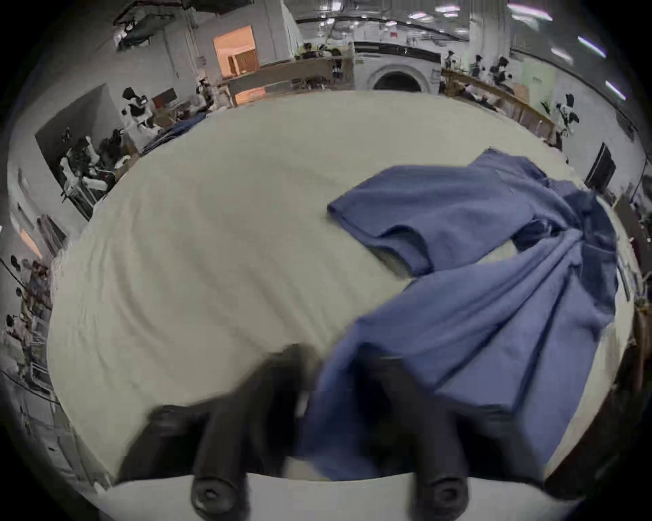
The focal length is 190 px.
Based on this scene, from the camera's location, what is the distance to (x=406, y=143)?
24.5 cm

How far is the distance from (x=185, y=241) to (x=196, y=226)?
22 millimetres

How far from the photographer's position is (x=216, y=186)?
8.66 inches

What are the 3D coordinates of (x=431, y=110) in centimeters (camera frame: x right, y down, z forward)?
(30.0, -43.0, 38.6)

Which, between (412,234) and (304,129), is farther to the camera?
(304,129)

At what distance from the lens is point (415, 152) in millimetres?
229

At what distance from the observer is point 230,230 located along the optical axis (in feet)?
0.563

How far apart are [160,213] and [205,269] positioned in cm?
16.8

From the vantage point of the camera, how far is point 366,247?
0.487 ft

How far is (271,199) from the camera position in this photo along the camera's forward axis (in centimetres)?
19.0

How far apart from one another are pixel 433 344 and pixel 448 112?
0.657 meters

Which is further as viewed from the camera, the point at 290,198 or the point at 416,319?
the point at 290,198

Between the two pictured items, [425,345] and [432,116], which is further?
[432,116]

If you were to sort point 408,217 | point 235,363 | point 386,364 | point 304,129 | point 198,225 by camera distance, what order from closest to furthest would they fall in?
point 386,364, point 235,363, point 408,217, point 198,225, point 304,129

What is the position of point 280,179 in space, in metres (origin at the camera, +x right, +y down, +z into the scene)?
(-0.053, -0.094, 0.208)

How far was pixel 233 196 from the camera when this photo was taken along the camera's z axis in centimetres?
20.1

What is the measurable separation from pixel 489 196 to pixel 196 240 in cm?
31.8

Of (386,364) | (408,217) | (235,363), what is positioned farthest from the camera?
(408,217)

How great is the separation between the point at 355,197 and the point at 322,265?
0.074 meters

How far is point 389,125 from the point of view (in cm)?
29.2

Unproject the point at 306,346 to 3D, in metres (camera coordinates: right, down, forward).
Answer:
(-0.013, 0.054, 0.114)

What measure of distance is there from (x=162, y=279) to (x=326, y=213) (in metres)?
0.178

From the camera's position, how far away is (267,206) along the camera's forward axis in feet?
0.605
